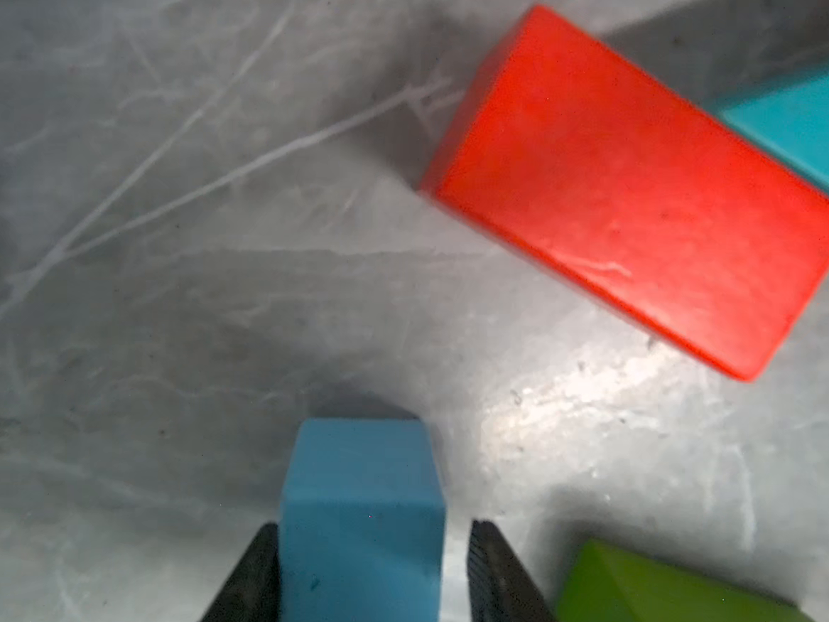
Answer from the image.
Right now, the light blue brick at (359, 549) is 23 mm from the gripper tips.
